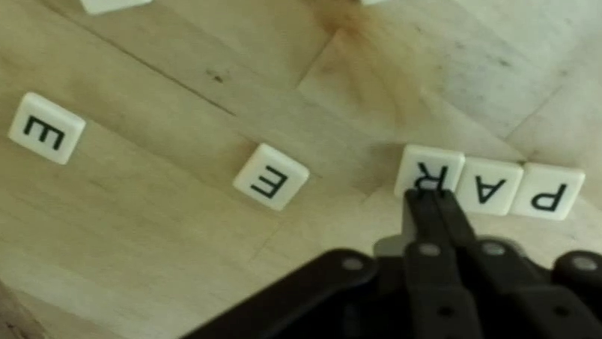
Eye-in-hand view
distance camera to the tile at (489, 186) = 17.2 centimetres.
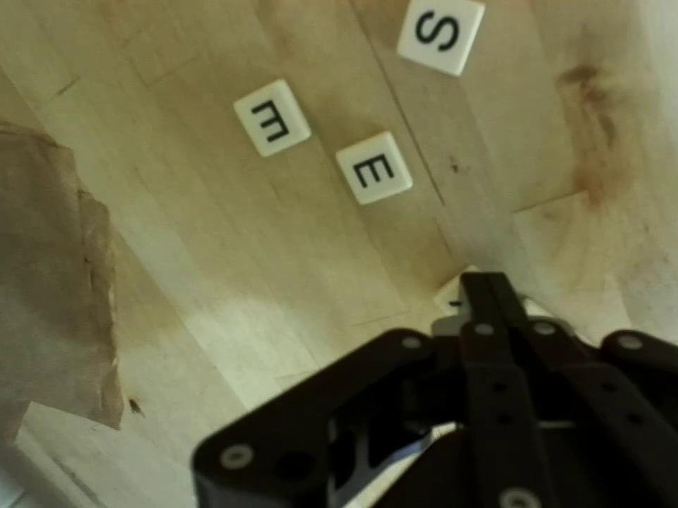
distance camera to the spot at (484, 83) = 14.1 centimetres.
